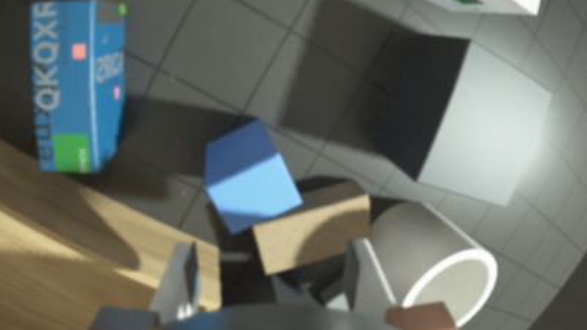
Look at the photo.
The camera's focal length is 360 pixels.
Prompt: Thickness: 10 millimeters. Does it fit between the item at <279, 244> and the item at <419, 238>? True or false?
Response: false

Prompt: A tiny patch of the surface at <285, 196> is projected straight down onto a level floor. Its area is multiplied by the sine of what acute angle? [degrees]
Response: 90°

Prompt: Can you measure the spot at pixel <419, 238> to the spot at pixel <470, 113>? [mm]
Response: 69 millimeters

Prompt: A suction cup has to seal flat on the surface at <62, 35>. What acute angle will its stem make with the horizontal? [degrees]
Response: 90°

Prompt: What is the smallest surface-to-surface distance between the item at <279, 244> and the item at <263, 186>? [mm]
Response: 19 millimeters

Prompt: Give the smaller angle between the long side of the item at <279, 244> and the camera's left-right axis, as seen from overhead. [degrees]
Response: 11°

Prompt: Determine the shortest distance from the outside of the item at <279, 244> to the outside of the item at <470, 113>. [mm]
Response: 20 millimeters

